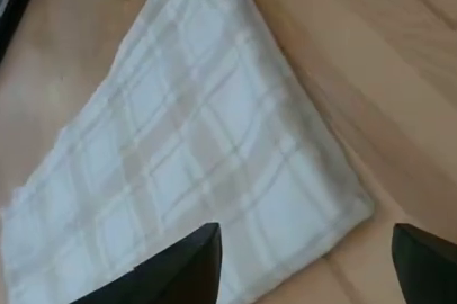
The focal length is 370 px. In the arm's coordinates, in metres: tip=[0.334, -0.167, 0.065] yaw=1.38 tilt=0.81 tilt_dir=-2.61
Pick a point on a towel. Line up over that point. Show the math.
Towel: at (197, 144)
Where the gripper would land: (392, 252)
Offset right in the picture ≈ -0.129 m
Offset up in the picture ≈ 0.075 m
Picture right, in the arm's axes = (cos(yaw), sin(yaw)) = (cos(1.38), sin(1.38)) = (0.190, 0.982)
Picture up, in the arm's axes = (-sin(yaw), cos(yaw)) = (-0.982, 0.190)
Move = offset right · picture right + offset up · picture up = -0.129 · (0.190, 0.982) + 0.075 · (-0.982, 0.190) = (-0.098, -0.112) m
New position = tip + move = (0.334, -0.167) + (-0.098, -0.112) = (0.236, -0.279) m
Distance to move = √((-0.098)² + (-0.112)²) = 0.149 m
Lined up to begin with (within 0.02 m)? 0.149 ≥ 0.02, so no
